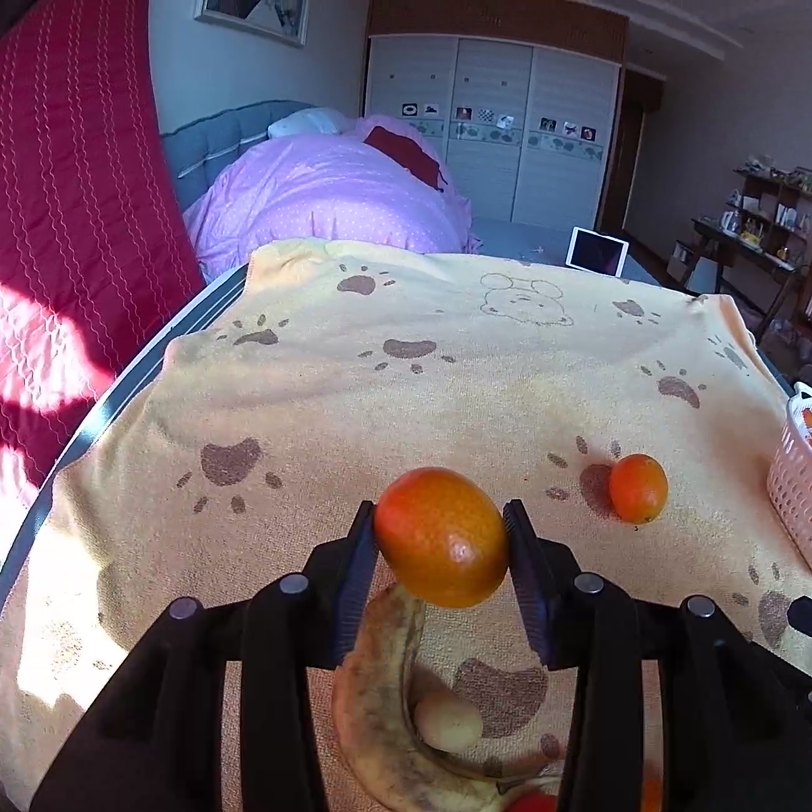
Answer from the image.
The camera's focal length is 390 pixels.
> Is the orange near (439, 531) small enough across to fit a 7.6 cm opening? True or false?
True
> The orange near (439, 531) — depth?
9.7 cm
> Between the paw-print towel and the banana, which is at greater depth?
The paw-print towel
